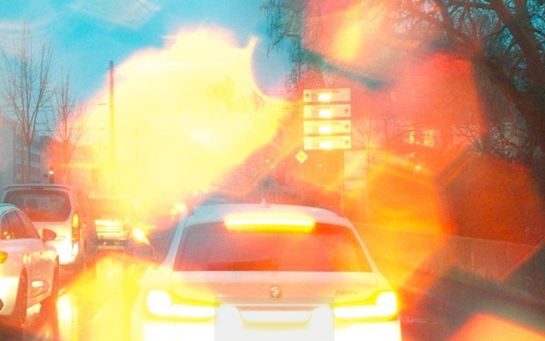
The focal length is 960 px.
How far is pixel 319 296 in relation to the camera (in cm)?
591

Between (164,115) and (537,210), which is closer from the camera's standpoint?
(164,115)

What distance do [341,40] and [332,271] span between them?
972 inches

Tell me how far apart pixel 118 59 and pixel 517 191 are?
147 feet

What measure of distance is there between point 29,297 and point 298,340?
5.50m

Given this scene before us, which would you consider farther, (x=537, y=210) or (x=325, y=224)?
(x=537, y=210)

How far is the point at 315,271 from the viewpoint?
593 cm

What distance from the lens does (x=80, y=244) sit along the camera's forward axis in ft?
60.1

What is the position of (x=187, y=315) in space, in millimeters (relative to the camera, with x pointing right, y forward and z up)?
(-522, 5821, -840)

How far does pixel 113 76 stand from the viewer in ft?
200

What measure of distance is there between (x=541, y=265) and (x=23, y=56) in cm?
2472

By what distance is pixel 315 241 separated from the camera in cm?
592

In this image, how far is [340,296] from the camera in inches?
232

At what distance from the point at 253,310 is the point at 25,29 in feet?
97.6

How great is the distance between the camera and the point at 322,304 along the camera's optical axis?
5909mm

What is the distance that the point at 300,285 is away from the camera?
588 centimetres

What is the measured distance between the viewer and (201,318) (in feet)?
19.1

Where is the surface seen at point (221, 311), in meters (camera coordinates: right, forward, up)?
(-0.32, 5.87, -0.82)

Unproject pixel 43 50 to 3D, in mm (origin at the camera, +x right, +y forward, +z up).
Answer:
(-8143, 33840, 4055)

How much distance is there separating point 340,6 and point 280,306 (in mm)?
26484
